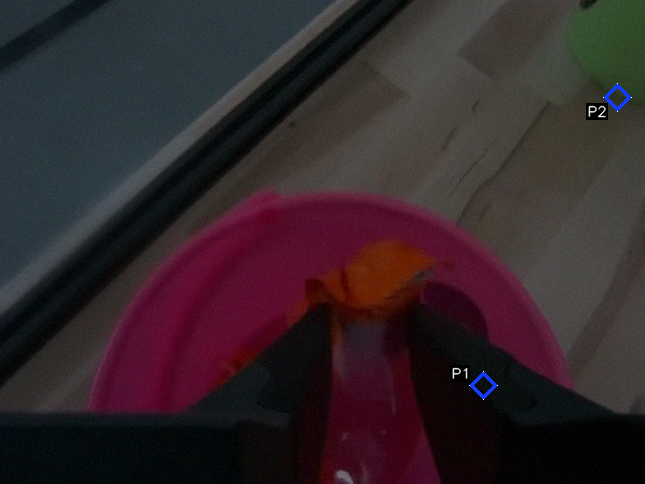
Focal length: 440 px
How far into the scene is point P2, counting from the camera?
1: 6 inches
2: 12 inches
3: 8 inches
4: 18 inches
2
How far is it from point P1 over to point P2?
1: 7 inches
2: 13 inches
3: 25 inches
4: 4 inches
2
